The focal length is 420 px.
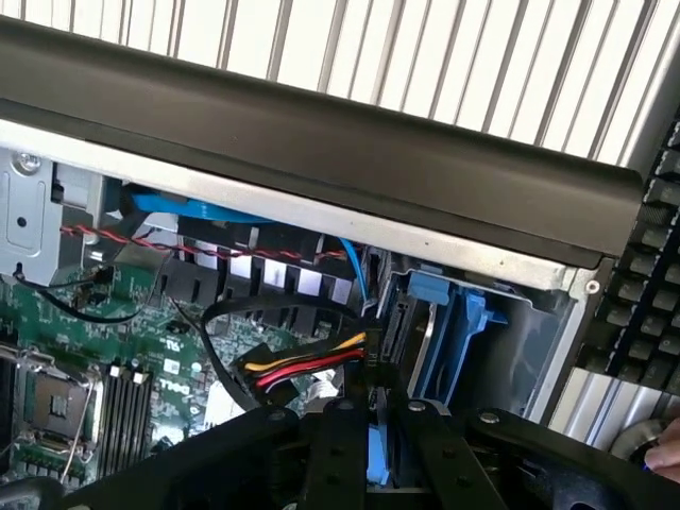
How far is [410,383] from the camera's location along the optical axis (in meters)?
0.19

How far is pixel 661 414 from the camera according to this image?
0.34 m

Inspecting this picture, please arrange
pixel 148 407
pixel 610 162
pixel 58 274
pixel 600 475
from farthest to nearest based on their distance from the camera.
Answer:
pixel 148 407 > pixel 610 162 > pixel 58 274 > pixel 600 475

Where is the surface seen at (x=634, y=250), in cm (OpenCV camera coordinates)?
(19.9, -0.6, 27.9)

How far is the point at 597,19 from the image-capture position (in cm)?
28.7

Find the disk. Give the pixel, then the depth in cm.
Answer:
(421,360), 18.5 cm

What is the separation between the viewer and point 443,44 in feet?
0.98

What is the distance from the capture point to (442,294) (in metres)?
0.17

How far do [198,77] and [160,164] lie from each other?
1.39 inches

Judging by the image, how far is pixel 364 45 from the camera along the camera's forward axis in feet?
1.00

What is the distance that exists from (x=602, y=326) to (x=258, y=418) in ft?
0.95

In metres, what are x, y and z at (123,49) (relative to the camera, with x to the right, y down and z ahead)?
(-0.083, -0.081, 0.158)

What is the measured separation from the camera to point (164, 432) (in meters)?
0.37

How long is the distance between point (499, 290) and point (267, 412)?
110 millimetres

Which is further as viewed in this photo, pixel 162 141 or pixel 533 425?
pixel 162 141

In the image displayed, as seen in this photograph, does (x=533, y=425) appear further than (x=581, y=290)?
No

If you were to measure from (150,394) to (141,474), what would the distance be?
1.044 feet

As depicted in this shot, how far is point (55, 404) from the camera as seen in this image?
37.1cm
